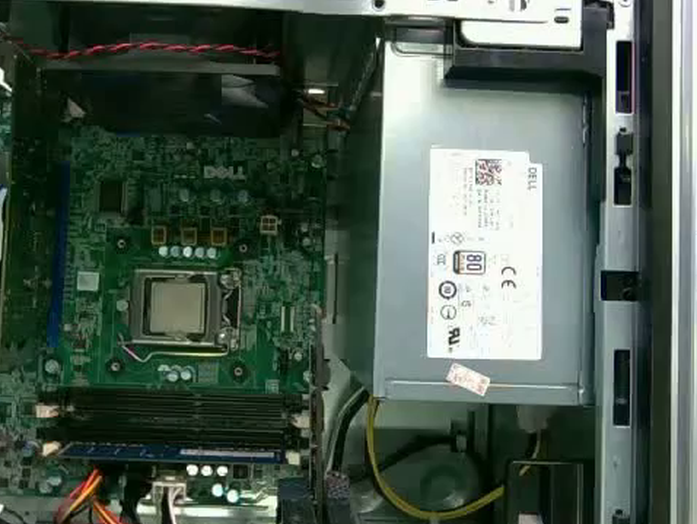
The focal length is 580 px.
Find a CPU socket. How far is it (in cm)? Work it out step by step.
Pixel: (181, 308)
Endpoints: (130, 309), (239, 309)
Size in pixels = 239 - 130 = 109 px
Real size ≈ 6.6 cm
Depth = focal length · real size / size in pixels = 580 · 6.6 / 109 = 35.1 cm
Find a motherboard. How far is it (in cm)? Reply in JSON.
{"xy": [142, 294], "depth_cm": 34.9}
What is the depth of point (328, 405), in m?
0.356
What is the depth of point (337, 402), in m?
0.357
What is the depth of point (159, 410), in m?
0.346
